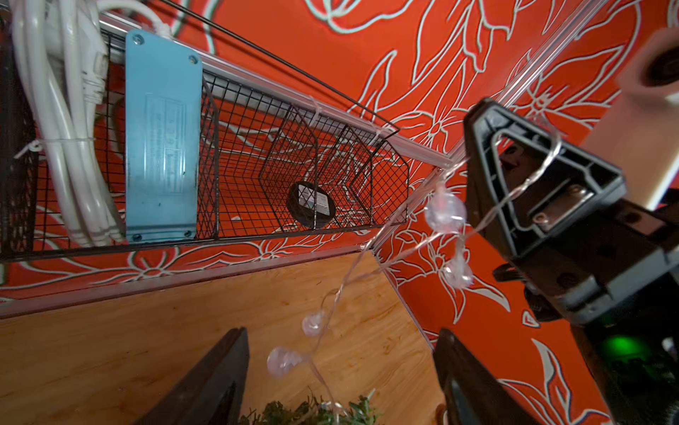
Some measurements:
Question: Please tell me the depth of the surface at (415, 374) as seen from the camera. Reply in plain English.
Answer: Somewhere near 62.3 centimetres.

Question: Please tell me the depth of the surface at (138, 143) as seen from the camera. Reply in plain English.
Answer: Somewhere near 18.7 centimetres.

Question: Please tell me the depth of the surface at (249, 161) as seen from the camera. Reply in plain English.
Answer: Somewhere near 38.9 centimetres.

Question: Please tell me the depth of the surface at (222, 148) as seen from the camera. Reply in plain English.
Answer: Somewhere near 34.7 centimetres.

